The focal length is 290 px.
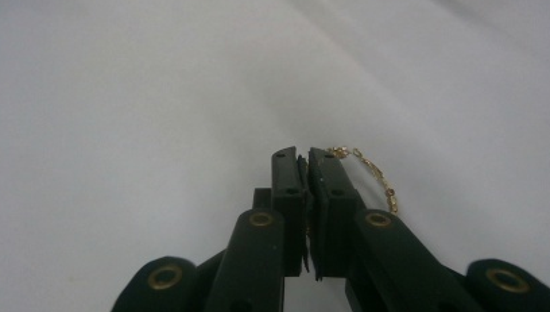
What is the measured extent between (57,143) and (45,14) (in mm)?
92

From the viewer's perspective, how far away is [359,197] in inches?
3.01

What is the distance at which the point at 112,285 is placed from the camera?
11.4cm

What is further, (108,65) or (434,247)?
(108,65)

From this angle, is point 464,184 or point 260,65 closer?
point 464,184

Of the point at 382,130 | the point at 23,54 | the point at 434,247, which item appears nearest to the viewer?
the point at 434,247

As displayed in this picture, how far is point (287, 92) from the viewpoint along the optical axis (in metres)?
0.149

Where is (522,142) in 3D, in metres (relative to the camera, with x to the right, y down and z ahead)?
(0.115, -0.006, 0.136)

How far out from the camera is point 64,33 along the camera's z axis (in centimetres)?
16.7

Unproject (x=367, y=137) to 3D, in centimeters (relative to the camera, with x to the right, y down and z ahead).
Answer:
(4.4, -0.9, 13.9)

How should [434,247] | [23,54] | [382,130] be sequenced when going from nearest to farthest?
[434,247] < [382,130] < [23,54]

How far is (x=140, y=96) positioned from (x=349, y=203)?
12.3cm

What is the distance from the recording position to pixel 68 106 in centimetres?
14.7

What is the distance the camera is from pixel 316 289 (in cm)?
11.2

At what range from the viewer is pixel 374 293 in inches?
2.55

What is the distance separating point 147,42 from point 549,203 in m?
0.210

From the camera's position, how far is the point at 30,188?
0.130 meters

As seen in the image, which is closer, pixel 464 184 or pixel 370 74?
pixel 464 184

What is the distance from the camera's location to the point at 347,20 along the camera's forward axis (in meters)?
0.169

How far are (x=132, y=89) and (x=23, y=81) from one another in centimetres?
6.0

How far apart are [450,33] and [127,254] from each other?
198mm

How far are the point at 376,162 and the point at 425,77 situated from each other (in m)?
0.057

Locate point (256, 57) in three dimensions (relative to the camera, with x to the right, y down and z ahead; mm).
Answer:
(-10, -53, 159)
